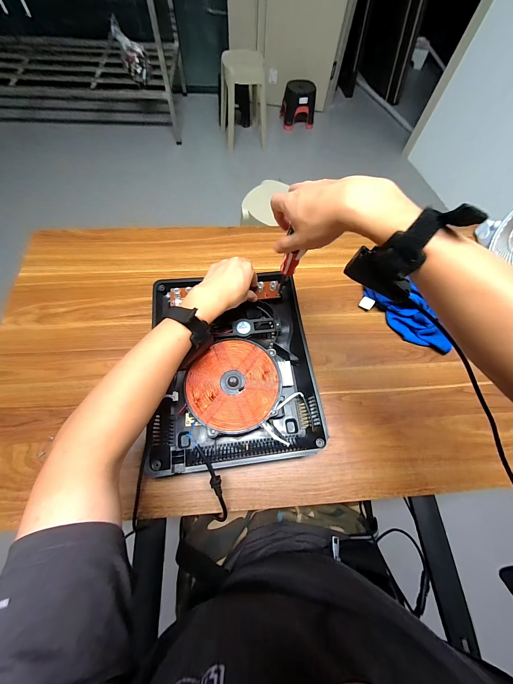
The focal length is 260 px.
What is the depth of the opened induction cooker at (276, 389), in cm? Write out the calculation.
Endpoints: (261, 272), (261, 463)
Real size ≈ 34.0 cm
Apparent size = 463 - 272 = 191 px
Distance from the camera = focal length · real size / apparent size = 260 · 34.0 / 191 = 46.3 cm
